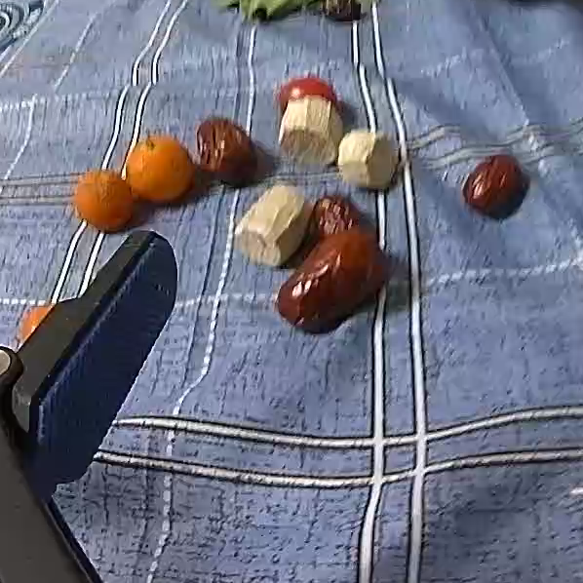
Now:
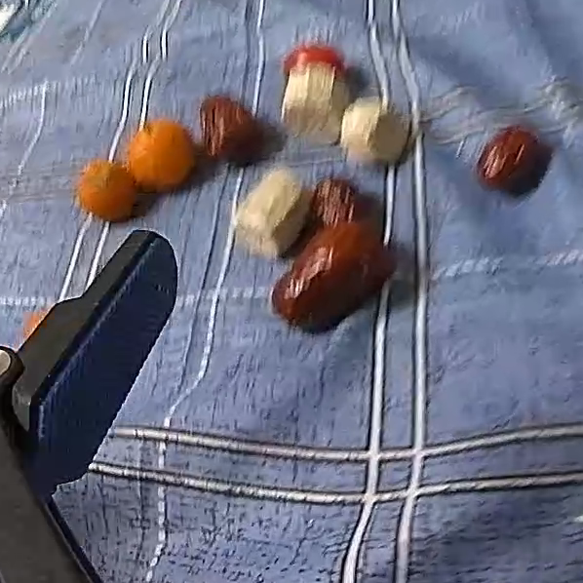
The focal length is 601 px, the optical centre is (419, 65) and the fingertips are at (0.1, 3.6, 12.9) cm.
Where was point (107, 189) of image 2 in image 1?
[105, 197]
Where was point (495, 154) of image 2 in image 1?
[480, 179]
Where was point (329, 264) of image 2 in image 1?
[337, 267]
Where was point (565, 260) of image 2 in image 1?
[546, 271]
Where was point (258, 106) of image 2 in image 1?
[251, 133]
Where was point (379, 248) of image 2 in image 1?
[378, 257]
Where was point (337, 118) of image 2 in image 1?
[334, 143]
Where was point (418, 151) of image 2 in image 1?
[407, 177]
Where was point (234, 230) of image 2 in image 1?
[233, 241]
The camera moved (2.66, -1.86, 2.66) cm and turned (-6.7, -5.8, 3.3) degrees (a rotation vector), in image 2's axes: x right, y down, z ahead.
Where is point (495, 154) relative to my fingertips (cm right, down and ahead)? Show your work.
In image 1: (480, 179)
Lens distortion: small
Without the rotation = (480, 179) rotated by (6.7, 5.8, -3.3) degrees = (545, 103)
Disparity in y = 103 − 154 = -51 px
Pixels from centre = 103 − 65 = 38 px
Depth = (focal length × move down − pixels from centre × move ahead) ÷ disparity = (601 × (-1.86) − 38 × 2.66) ÷ (-51) = (-1117.86 − 101.08) ÷ (-51) = -1218.94 ÷ (-51) = 23.9 cm
Right of the camera = (x − centre x) × depth ÷ focal length = (495 − 419) × 23.9 ÷ 601 = 3.0 cm
Down from the camera = (y − centre y) × depth ÷ focal length = (154 − 65) × 23.9 ÷ 601 = 3.5 cm
Offset = (right, down, depth) − fingertips = (3.0, 3.5, 23.9) − (0.1, 3.6, 12.9) = (2.9, -0.1, 11.0) cm
Between the fingers? no
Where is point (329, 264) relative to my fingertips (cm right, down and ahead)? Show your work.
In image 1: (337, 267)
Lens distortion: small
Without the rotation = (337, 267) rotated by (6.7, 5.8, -3.3) degrees = (409, 193)
Disparity in x = 409 − 329 = 80 px
Pixels from centre = 409 − 419 = -10 px
Depth = (focal length × move right − pixels from centre × move ahead) ÷ disparity = (601 × 2.66 − (-10) × 2.66) ÷ 80 = (1598.66 − (-26.6)) ÷ 80 = 1625.26 ÷ 80 = 20.3 cm
Right of the camera ≈ -3.2 cm
Down from the camera ≈ 7.1 cm
Offset = (right, down, depth) − fingertips = (-3.2, 7.1, 20.3) − (0.1, 3.6, 12.9) = (-3.3, 3.5, 7.4) cm
Between the fingers? no
